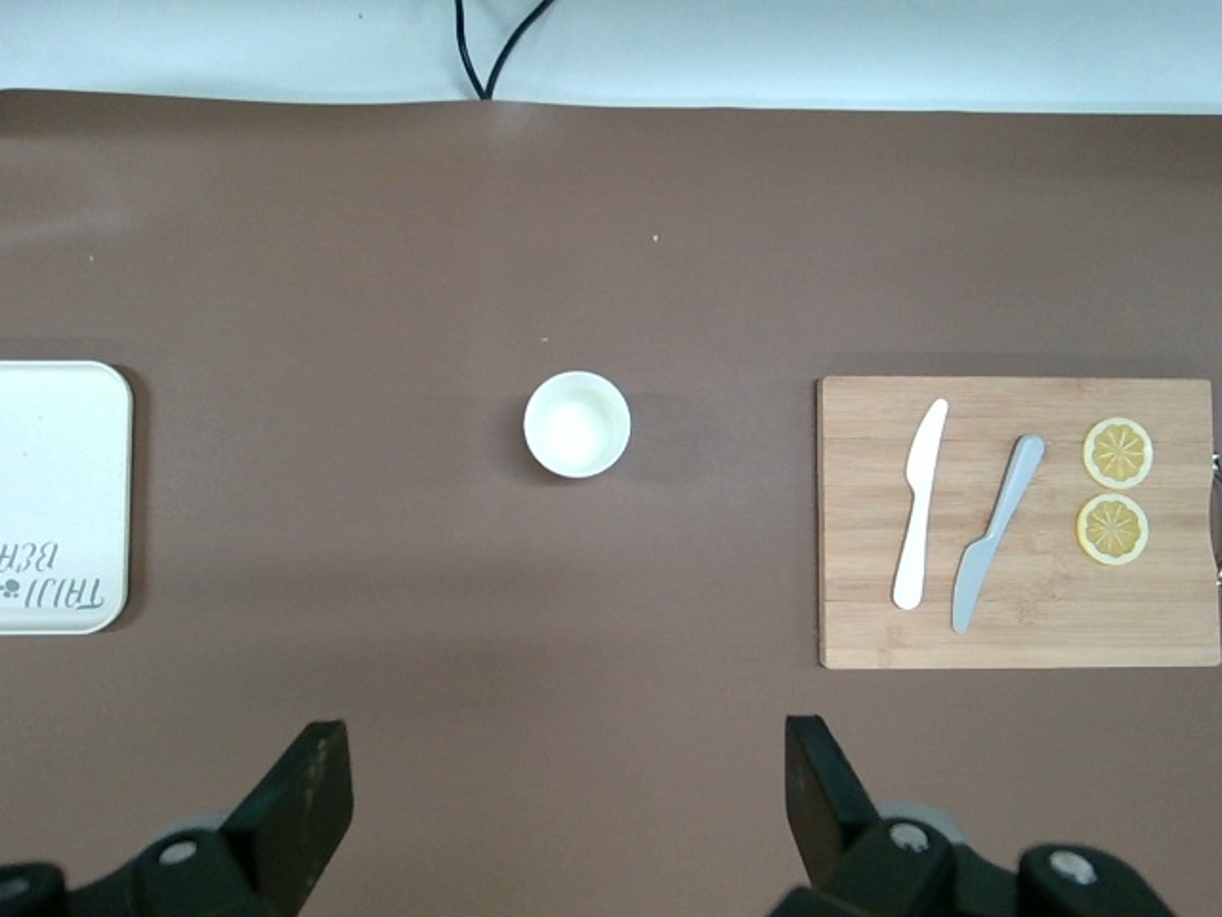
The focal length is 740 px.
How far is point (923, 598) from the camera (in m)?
0.598
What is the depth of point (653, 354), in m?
0.616
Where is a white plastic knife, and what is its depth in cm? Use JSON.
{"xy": [923, 457], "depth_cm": 60.1}
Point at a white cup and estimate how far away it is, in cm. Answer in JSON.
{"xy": [579, 421], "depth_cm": 55.6}
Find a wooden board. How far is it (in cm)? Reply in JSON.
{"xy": [1054, 610], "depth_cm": 60.0}
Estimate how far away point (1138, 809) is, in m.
0.604
